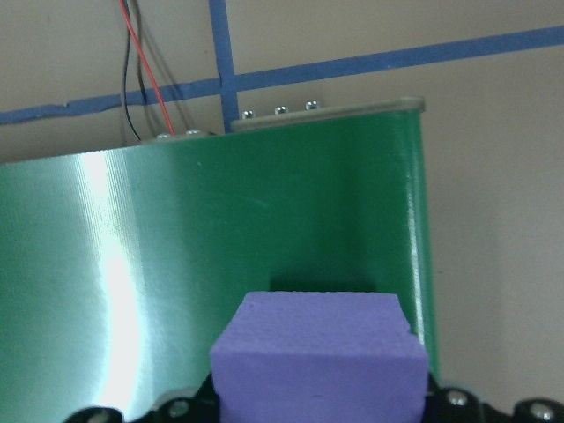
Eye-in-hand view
deeper object, the point at [319, 388] vs the point at [48, 365]	the point at [48, 365]
camera range to the point at [415, 227]	16.6 centimeters
3D distance between the point at [48, 365] and the point at [415, 227]	18.4 centimeters
nearest to cam (the point at [186, 115]|the point at [306, 149])	the point at [306, 149]
depth to the point at [506, 305]	23.2 centimeters
the point at [310, 188] camera distance	17.0 centimeters
range the point at [306, 149] to the point at [186, 115]	11.2 centimeters
